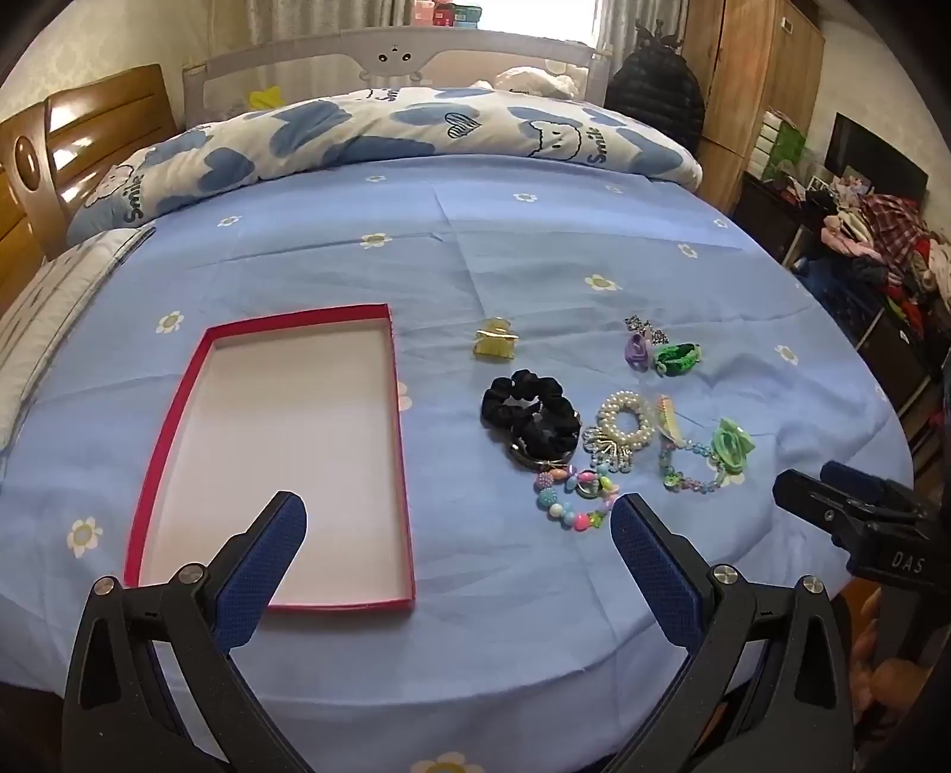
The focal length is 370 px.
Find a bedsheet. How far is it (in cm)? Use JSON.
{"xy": [529, 656], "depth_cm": 17.4}
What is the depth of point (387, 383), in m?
0.32
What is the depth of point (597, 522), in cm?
24.1
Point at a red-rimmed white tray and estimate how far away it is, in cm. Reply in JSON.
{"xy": [285, 401], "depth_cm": 30.5}
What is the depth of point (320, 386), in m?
0.32
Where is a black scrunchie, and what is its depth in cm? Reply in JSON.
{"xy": [550, 436], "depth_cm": 27.2}
